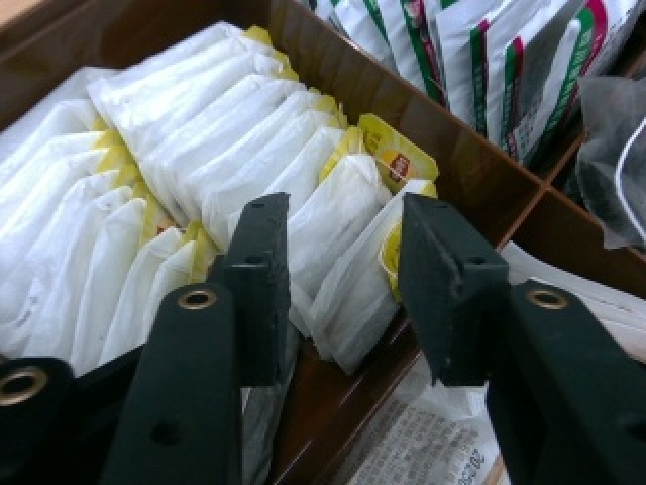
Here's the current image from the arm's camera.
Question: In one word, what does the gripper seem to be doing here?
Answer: Grasping

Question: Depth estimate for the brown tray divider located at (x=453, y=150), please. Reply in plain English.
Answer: The brown tray divider located at (x=453, y=150) sits 12.9 centimeters from the camera.

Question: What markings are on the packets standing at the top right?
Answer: Green and pink stripes on white

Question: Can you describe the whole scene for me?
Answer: A dark two-fingered gripper reaches into a glossy brown divided tray. One compartment holds rows of white paper packets with yellow tags that look like tea bags, and the fingers are positioned around a couple of them. Other compartments hold white packets with green and pink stripes and some other wrapped items.

